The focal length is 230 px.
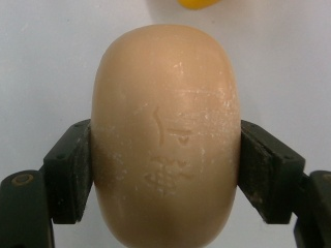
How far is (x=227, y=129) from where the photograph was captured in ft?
0.239

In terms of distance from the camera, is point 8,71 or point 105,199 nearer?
point 105,199

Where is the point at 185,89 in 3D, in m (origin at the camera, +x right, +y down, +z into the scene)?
(0.006, -0.010, 0.068)

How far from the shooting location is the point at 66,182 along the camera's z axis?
63 millimetres

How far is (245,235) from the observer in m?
0.166

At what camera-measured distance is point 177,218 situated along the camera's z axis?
0.071 meters

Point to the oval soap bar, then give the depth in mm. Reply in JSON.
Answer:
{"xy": [165, 136], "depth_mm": 67}

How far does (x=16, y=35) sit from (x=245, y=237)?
0.702 feet

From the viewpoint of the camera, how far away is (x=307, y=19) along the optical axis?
172mm

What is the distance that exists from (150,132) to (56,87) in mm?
111

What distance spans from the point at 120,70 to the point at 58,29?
0.110 metres

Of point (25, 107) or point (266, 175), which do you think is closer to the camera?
point (266, 175)

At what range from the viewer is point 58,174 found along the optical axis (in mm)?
62

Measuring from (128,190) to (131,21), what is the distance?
0.126 metres

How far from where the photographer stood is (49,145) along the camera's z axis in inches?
5.78

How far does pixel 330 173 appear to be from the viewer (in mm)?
71

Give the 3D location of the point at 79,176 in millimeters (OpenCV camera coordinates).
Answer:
(-28, 17, 69)
